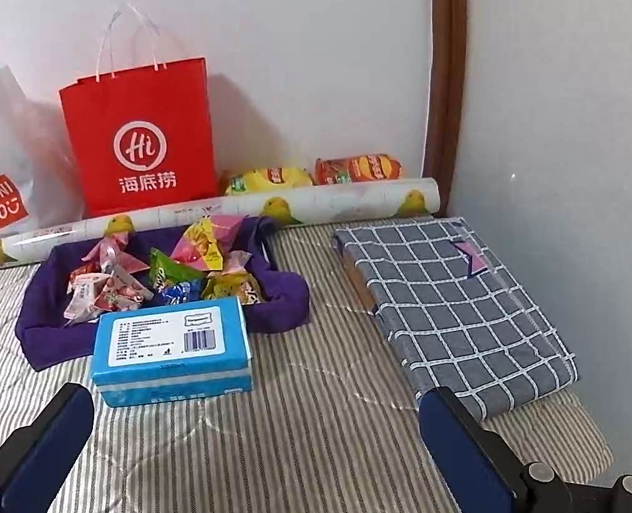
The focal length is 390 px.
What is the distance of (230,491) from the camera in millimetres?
278

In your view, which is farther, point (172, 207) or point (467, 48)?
point (467, 48)

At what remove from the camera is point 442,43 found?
2.193 ft

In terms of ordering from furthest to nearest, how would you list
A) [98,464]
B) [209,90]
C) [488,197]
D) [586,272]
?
[488,197], [209,90], [586,272], [98,464]

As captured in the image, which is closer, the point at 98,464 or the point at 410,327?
the point at 98,464

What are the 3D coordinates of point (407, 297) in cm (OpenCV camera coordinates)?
(11.0, 4.8, 45.2)

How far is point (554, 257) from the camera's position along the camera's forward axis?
0.549 metres

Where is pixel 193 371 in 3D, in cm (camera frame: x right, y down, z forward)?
(-11.2, 10.7, 33.1)

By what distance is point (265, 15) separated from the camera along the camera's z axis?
0.588 m

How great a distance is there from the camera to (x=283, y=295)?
1.427ft

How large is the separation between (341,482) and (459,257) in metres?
0.363

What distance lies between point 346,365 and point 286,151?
0.481 meters

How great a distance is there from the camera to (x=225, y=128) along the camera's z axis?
0.684 metres

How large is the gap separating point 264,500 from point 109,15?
73.9 centimetres

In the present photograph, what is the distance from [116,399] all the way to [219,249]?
0.249m

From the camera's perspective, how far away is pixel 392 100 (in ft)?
2.438

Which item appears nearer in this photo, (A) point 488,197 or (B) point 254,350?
(B) point 254,350

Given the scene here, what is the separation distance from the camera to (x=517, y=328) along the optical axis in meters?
0.432

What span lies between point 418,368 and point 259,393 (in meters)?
0.163

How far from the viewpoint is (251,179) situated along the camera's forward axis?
2.182ft

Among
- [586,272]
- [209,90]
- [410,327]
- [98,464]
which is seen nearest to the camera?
[98,464]

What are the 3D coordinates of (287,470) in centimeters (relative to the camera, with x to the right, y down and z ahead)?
(-2.0, 18.8, 30.0)

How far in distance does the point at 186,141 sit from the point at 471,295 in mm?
471
